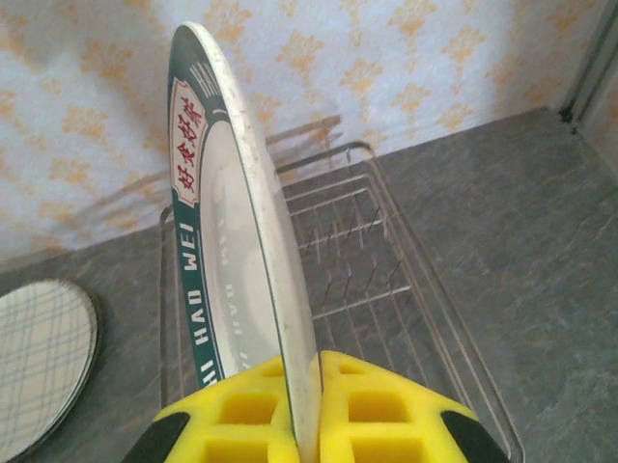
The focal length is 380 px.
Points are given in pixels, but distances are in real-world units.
1. how far is it the spot at pixel (x=546, y=60) to the spot at pixel (x=440, y=79)
16 cm
2. Checking: how far is the spot at pixel (x=551, y=278) from my camera right now?
48 cm
3. Which is closer to where the photo was taken from, the spot at pixel (x=499, y=140) or the spot at pixel (x=141, y=119)?
The spot at pixel (x=141, y=119)
4. The spot at pixel (x=376, y=345) and the spot at pixel (x=472, y=177): which one is nearer to the camera?
The spot at pixel (x=376, y=345)
5. Give me the range from the camera to the spot at pixel (x=546, y=60).
55 cm
6. Could you check if the spot at pixel (x=440, y=79) is closer to the camera than 30 cm? (Y/N)
N
7. Not the pixel distance, the real one: how far is the spot at pixel (x=376, y=345) from the spot at pixel (x=551, y=278)?
24 cm
